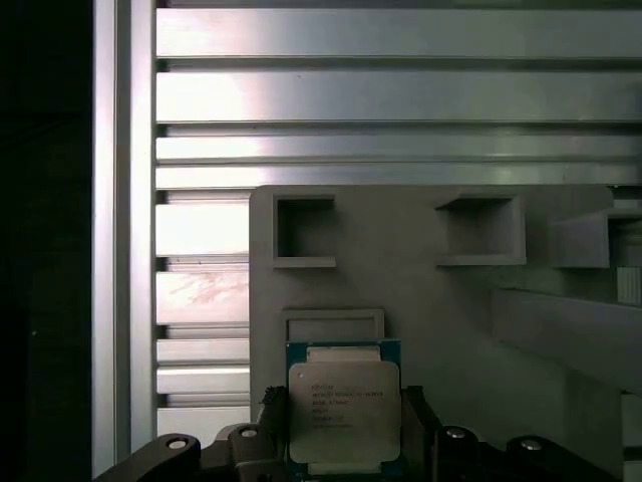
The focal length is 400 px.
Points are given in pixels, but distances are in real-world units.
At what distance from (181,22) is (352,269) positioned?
181mm

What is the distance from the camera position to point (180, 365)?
233 millimetres

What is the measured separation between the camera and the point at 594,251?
0.199m

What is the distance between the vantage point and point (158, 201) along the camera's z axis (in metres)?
0.236

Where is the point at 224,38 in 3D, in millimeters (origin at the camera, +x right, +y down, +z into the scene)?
(-58, -125, 238)

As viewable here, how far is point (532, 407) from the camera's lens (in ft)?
0.754

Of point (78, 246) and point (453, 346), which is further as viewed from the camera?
point (78, 246)

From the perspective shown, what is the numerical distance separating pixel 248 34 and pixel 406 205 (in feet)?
0.460

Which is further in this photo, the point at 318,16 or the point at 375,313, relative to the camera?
the point at 318,16

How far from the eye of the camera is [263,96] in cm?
23.7

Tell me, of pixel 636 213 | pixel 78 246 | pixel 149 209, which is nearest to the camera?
pixel 636 213

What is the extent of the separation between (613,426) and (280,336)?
204 mm

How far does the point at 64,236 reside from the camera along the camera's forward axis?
3.439ft

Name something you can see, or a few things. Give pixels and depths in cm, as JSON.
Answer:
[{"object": "cpu", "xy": [343, 403], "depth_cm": 15.1}, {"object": "grey fixture plate", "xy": [431, 291], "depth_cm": 23.0}]

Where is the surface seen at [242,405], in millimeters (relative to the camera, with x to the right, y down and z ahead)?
(-45, 92, 231)

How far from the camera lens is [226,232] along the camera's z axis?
234 mm

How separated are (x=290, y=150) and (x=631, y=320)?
0.595 ft

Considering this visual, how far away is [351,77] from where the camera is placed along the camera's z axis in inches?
9.41
